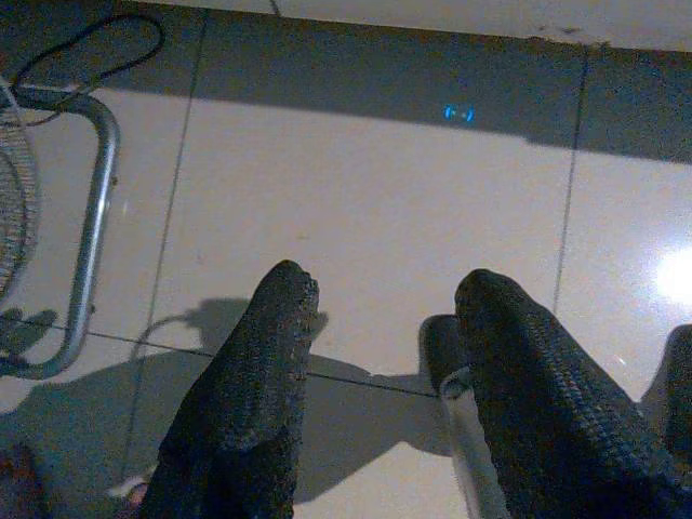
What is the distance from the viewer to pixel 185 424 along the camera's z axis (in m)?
0.062

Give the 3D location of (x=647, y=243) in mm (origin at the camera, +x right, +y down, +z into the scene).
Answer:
(407, -22, 599)

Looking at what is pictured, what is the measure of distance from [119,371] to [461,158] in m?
0.594

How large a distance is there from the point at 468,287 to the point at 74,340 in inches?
27.69

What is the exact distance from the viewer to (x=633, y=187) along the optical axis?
1.988 feet

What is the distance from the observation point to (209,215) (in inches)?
26.14

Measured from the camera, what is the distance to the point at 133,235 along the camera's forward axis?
672 millimetres

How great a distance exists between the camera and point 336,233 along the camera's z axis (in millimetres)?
641

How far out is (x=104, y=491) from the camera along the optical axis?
0.667 m

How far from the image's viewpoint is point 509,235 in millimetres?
617

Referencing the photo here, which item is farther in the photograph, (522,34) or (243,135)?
(243,135)

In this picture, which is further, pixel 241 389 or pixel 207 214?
pixel 207 214

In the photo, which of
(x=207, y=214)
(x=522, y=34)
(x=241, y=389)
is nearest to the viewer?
(x=241, y=389)

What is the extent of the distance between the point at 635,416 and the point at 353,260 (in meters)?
0.577

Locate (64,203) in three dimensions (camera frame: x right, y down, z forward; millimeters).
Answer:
(-433, -86, 678)

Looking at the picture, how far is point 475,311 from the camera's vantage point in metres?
0.093

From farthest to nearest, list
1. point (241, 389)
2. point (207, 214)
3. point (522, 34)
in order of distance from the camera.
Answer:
point (207, 214) → point (522, 34) → point (241, 389)

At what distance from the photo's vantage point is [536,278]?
23.99 inches

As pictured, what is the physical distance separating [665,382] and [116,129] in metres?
0.851

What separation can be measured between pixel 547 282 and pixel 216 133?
525 millimetres

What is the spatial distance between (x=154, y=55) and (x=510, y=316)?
0.762 meters

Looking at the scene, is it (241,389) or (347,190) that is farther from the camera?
(347,190)

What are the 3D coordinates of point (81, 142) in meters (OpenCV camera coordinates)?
(-0.409, -0.182, 0.681)
